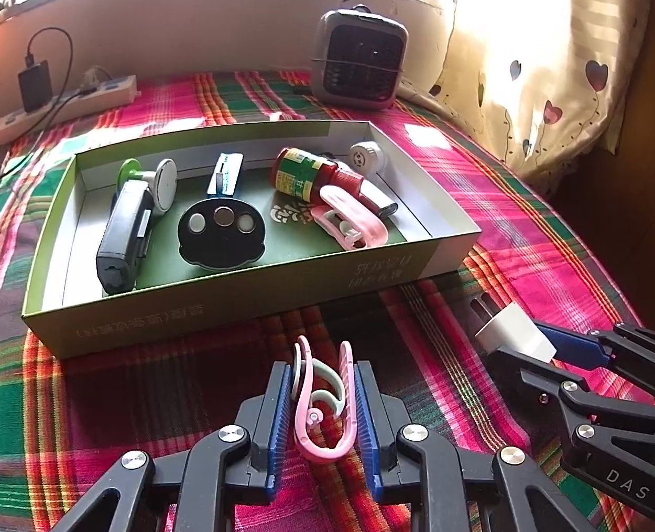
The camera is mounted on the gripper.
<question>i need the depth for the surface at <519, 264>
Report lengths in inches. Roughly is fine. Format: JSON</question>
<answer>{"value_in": 9}</answer>
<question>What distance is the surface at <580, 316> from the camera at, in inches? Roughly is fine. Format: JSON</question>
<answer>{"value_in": 8}</answer>
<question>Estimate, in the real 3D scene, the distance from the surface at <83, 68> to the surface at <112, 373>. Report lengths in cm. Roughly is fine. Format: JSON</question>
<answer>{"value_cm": 53}</answer>
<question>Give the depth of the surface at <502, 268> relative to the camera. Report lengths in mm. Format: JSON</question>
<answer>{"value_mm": 220}</answer>
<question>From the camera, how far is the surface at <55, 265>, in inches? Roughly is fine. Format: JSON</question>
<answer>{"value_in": 5}</answer>
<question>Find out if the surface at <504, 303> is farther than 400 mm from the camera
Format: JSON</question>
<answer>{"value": false}</answer>
